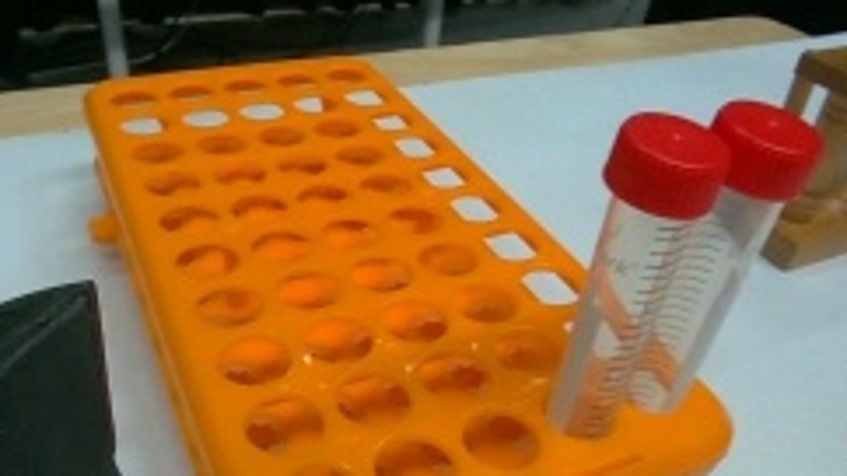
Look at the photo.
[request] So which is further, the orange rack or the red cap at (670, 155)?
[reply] The orange rack.
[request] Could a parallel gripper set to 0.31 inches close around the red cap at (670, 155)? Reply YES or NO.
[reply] NO.
